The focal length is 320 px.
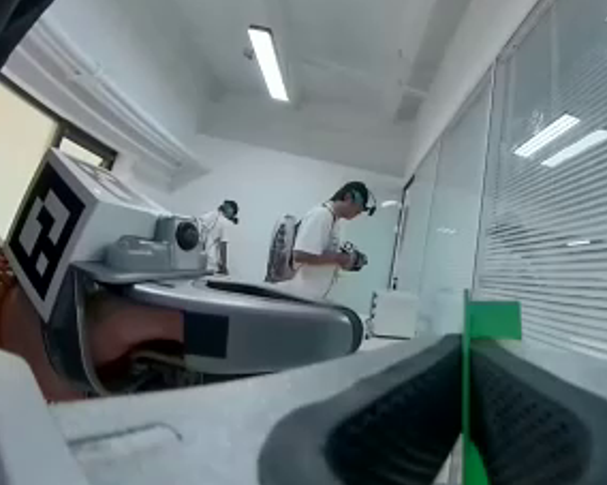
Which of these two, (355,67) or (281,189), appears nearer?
(355,67)

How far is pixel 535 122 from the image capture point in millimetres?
850

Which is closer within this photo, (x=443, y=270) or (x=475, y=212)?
(x=475, y=212)

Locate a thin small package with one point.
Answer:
(494, 325)

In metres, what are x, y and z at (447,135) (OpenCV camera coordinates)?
(1.003, -0.773, 2.106)

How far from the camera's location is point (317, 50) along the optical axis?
3041mm

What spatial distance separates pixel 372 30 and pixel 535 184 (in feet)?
7.914

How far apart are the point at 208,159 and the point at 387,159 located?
2.261 metres

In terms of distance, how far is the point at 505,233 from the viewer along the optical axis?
1.013m

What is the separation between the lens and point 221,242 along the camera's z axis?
12.421 feet

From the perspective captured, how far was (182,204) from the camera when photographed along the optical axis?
14.171ft

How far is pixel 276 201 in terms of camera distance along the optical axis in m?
4.113

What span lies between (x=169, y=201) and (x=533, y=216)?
168.30 inches

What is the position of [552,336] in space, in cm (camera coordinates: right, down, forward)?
(60.1, 28.1, 66.7)

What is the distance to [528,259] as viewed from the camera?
0.830 m

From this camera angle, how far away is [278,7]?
2541 mm

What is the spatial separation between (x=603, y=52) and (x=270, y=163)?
386.5 cm

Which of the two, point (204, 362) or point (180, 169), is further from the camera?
point (180, 169)
